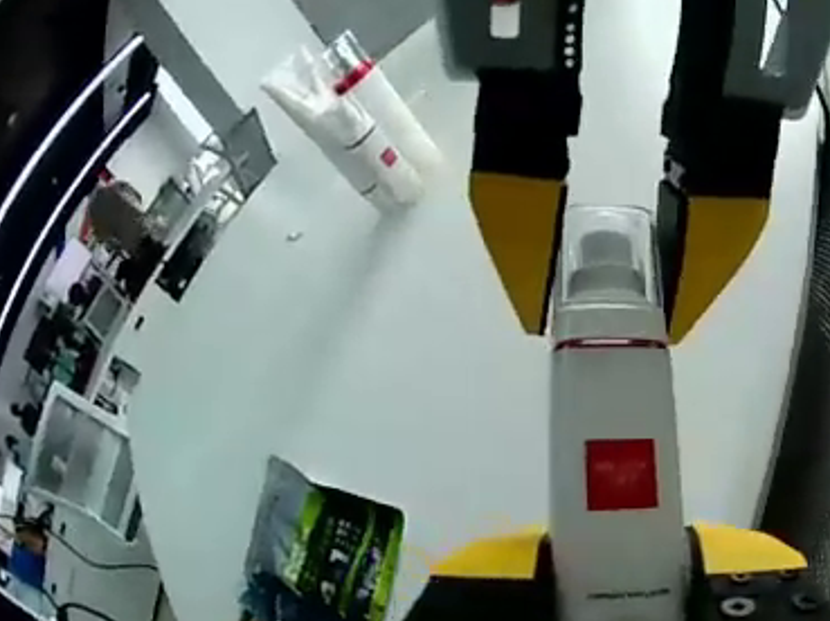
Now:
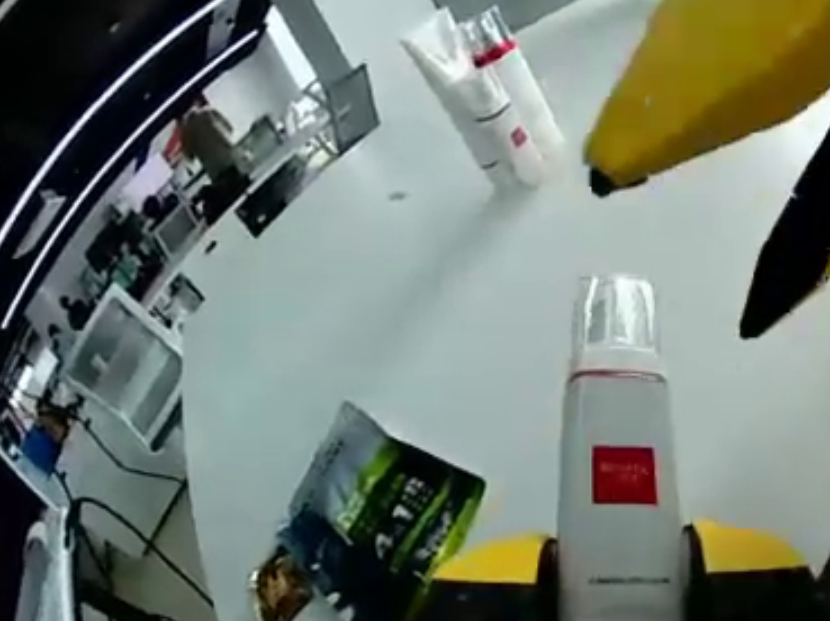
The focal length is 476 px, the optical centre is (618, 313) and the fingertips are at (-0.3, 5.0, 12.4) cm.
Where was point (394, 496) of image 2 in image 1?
[329, 540]
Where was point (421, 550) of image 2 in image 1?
[360, 590]
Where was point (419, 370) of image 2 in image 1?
[332, 409]
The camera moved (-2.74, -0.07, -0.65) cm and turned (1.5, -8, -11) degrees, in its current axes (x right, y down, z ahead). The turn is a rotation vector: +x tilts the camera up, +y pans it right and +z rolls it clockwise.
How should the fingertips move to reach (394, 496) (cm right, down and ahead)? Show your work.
In image 1: (329, 540)
Lens distortion: too large to triangulate
Depth by eye ~ 23.6 cm
Right of the camera ~ -12.8 cm
Down from the camera ~ 10.4 cm
From the fingertips = (right, down, depth) - fingertips = (-12.8, 10.4, 23.6) - (-0.3, 5.0, 12.4) = (-12.5, 5.4, 11.2) cm
Would closing now pinch that exact spot? no
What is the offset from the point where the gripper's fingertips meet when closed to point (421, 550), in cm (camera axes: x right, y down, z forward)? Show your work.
In image 1: (360, 590)
Lens distortion: too large to triangulate
Depth by eye ~ 20.7 cm
Right of the camera ~ -10.1 cm
Down from the camera ~ 12.1 cm
From the fingertips = (right, down, depth) - fingertips = (-10.1, 12.1, 20.7) - (-0.3, 5.0, 12.4) = (-9.8, 7.1, 8.3) cm
Would closing now pinch that exact spot? no
